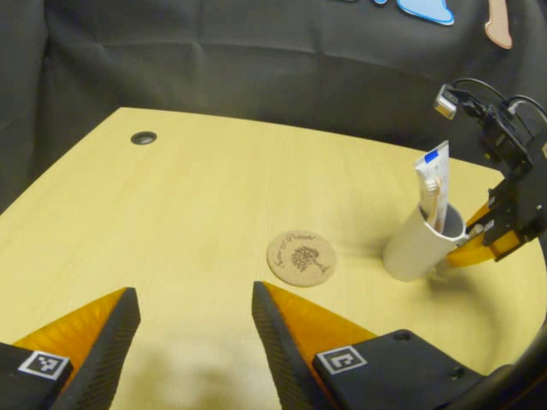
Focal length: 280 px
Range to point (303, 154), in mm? From the lens, point (303, 154) is about 585 mm away.
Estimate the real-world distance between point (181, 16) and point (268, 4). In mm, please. distance from point (181, 16) to point (268, 4) is roughly 250 mm
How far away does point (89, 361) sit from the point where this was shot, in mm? Point (89, 361) appears at a camera distance of 68 mm.
